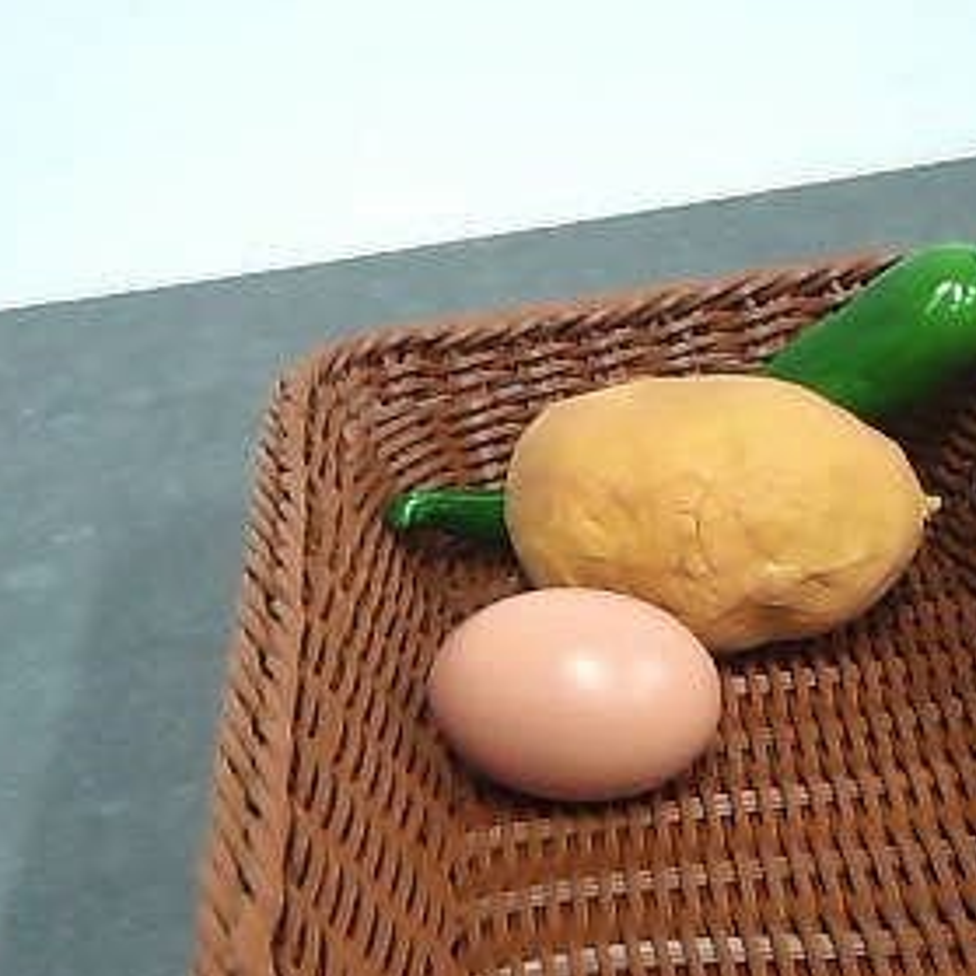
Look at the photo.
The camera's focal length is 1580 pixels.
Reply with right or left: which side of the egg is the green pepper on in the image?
right
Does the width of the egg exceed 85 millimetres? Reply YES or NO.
NO
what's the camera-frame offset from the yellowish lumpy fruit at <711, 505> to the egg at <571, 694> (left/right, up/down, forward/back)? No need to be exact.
left by 31 millimetres / down by 40 millimetres / back by 27 millimetres
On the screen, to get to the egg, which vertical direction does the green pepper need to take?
down
